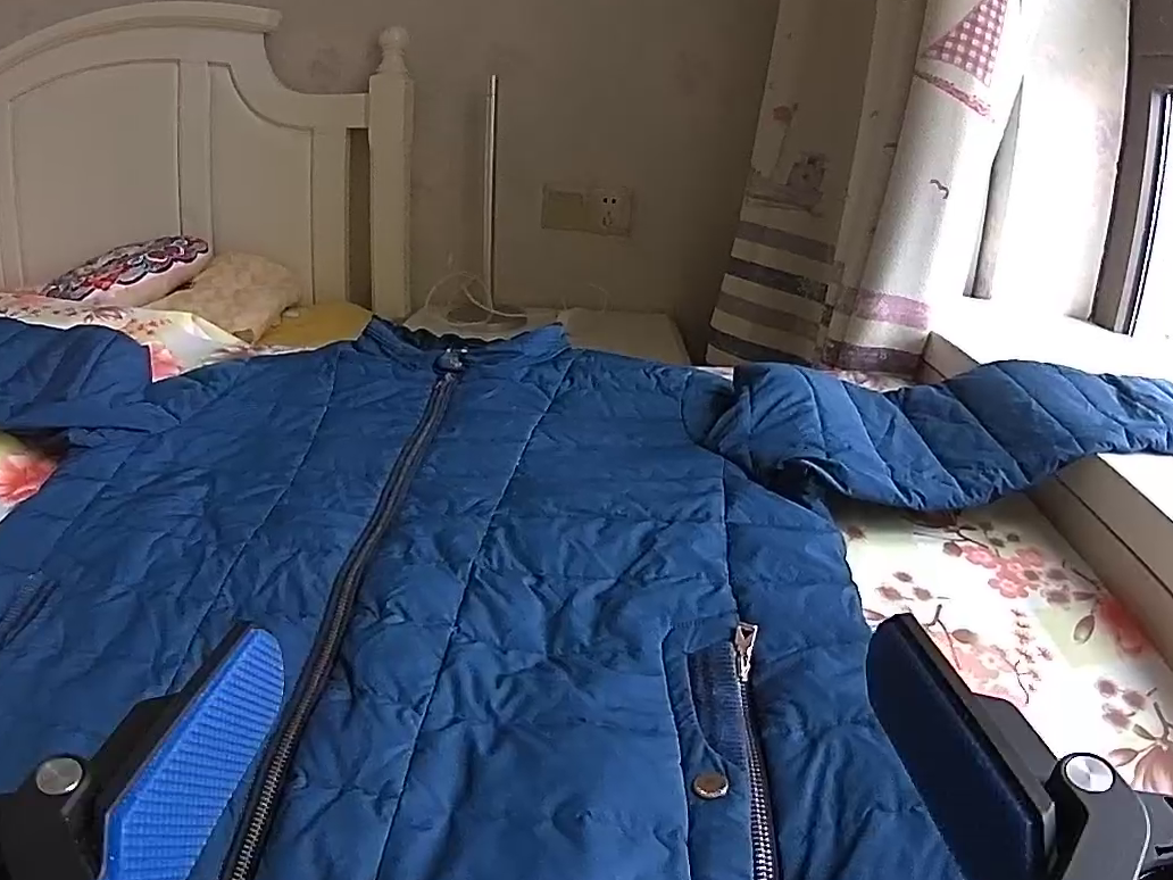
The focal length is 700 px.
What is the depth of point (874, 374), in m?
0.69
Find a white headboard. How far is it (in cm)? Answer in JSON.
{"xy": [114, 126], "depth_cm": 117.6}
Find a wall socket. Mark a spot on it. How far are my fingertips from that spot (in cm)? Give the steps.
Where the fingertips would meet: pixel (582, 622), depth ~ 12.9 cm
Wall socket: pixel (568, 209), depth ~ 131.7 cm
Ahead = object depth - fingertip depth = 131.7 - 12.9 = 118.8 cm
Right of the fingertips ~ -1.7 cm
Down from the fingertips ~ -46.2 cm
Total distance = sqrt(ahead**2 + right**2 + down**2) = sqrt(118.8**2 + (-1.7)**2 + (-46.2)**2) = 127.5 cm
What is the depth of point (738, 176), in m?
1.28
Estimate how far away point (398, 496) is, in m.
0.42
